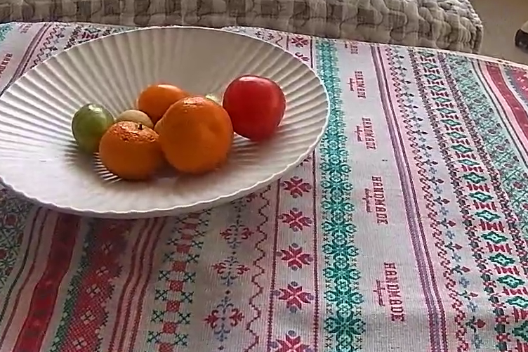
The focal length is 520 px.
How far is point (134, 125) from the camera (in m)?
0.283
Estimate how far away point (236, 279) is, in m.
0.247
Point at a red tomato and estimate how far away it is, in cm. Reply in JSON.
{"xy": [252, 100], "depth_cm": 28.8}
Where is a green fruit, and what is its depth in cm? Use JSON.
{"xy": [92, 122], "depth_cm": 29.1}
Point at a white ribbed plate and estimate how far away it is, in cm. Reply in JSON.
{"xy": [34, 154], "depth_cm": 27.9}
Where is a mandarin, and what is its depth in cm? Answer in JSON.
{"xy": [197, 132], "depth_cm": 26.6}
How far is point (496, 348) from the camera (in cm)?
22.8
